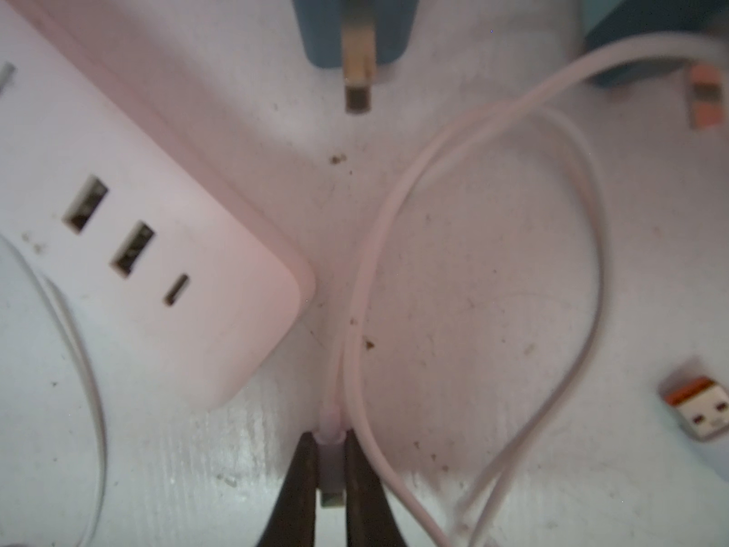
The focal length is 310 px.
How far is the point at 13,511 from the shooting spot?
0.095 m

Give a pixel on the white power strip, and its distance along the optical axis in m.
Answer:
[125, 246], 0.067 m

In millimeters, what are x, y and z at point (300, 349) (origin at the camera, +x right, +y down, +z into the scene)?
(-21, 22, 94)

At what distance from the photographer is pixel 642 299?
96 mm

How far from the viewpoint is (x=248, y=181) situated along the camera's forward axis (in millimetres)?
86

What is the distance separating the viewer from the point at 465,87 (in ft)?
0.284

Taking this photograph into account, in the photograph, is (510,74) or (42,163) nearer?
(42,163)

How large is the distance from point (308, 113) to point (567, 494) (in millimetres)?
133

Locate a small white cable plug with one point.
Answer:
[331,473]

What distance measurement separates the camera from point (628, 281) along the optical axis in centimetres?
9.5

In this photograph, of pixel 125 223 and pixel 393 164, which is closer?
pixel 125 223

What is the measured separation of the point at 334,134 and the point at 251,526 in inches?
4.77

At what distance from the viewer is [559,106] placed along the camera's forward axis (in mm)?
88

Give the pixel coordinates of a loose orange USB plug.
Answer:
(702, 407)

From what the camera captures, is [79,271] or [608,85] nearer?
[79,271]

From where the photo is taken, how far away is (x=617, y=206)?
92mm

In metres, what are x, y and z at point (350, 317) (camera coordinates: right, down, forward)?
(-0.005, 0.012, 0.092)

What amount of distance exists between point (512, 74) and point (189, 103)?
9.0 centimetres

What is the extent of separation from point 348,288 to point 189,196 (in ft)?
0.158

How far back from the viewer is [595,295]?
95mm
